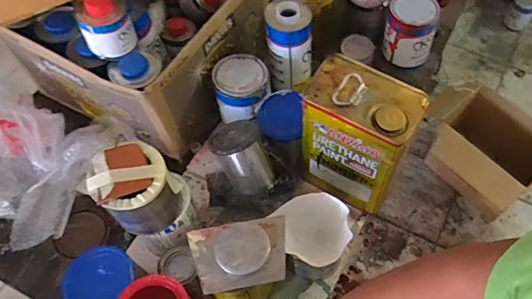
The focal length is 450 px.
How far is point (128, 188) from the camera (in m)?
0.586
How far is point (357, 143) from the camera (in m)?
0.694
